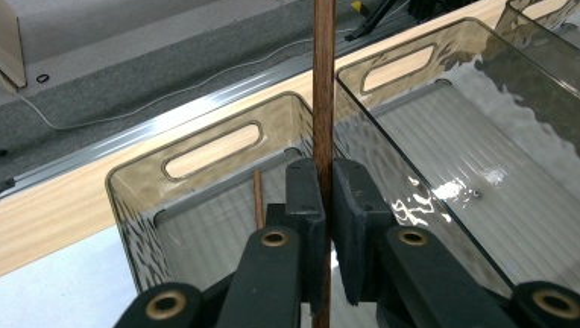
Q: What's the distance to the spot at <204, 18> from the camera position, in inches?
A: 63.1 inches
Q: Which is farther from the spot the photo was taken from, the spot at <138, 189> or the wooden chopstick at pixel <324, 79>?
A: the spot at <138, 189>
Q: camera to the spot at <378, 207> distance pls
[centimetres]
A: 7.6 centimetres
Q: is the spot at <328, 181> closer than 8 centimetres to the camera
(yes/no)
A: no
